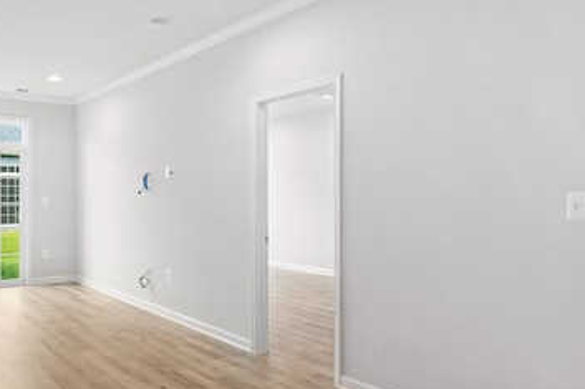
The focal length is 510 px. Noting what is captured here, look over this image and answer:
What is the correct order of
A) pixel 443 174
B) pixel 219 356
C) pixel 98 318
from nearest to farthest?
pixel 443 174
pixel 219 356
pixel 98 318

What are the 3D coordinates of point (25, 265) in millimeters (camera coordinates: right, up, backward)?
(-3900, -1042, -6950)

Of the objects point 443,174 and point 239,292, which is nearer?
point 443,174

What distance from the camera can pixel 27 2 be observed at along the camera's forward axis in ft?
12.0

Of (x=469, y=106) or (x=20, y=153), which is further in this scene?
(x=20, y=153)

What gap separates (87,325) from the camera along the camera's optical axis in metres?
4.79

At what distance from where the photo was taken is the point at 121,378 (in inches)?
134

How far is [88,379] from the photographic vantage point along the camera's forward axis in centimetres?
334

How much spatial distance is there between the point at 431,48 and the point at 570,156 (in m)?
0.96

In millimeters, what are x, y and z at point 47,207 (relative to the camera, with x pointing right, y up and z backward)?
(-3632, -200, -7109)

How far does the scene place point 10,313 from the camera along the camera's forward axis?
5193mm

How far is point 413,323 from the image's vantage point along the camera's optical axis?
301cm

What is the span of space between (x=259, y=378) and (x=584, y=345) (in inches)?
79.4

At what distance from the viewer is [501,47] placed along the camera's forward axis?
2.68 metres

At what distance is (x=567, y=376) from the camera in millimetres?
2397

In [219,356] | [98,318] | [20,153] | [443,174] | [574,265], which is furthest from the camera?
[20,153]

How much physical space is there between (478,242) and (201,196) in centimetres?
268

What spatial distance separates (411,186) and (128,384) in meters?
2.26

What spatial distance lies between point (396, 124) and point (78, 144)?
566 cm

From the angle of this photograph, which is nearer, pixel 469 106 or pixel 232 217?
pixel 469 106

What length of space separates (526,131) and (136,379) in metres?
2.84

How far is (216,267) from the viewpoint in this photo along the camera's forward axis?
4489 millimetres

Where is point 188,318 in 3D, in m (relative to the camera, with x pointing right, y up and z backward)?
(-1.04, -1.23, -4.83)
